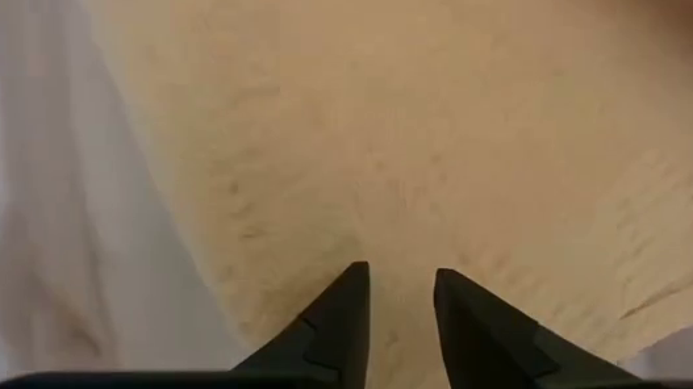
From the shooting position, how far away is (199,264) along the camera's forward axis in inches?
5.22

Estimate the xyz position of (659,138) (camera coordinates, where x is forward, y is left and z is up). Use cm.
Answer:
(13.9, -10.6, 1.9)

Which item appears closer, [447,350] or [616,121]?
[447,350]

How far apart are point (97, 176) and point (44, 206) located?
1.8 cm

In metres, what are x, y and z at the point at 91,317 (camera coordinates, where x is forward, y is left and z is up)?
(0.132, 0.078, -0.038)

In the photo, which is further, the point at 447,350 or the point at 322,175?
the point at 322,175

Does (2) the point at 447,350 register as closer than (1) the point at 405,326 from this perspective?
Yes

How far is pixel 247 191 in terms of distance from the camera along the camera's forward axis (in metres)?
0.133

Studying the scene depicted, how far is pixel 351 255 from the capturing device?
0.441 feet

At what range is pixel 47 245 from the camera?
0.131 meters

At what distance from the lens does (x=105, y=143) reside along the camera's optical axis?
132mm

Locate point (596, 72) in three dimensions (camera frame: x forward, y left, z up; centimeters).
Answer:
(13.9, -8.3, 4.0)

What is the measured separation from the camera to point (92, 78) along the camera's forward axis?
0.131m

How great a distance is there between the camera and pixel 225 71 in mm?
133

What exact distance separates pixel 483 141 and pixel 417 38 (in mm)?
39

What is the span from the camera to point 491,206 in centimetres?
13.7

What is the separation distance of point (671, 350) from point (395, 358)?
98 mm

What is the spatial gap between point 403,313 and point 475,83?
0.078 metres

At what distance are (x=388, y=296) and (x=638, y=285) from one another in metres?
0.087

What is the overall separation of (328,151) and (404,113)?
27mm

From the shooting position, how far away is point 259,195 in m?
0.133
